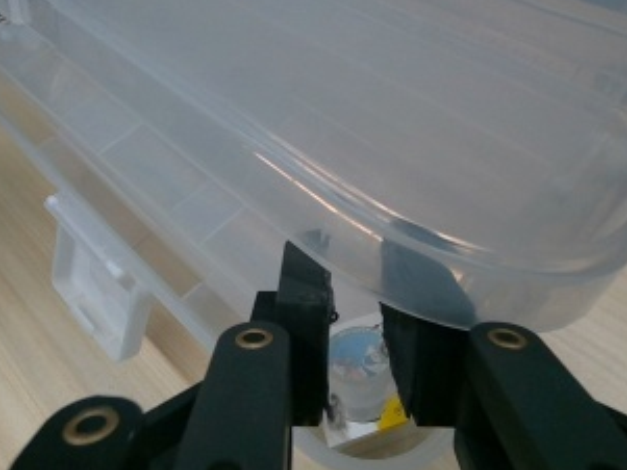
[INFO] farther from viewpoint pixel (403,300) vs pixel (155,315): Pixel (155,315)
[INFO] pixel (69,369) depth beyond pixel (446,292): 17.6 cm
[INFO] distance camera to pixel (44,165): 21.5 cm
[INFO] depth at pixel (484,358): 7.0 cm
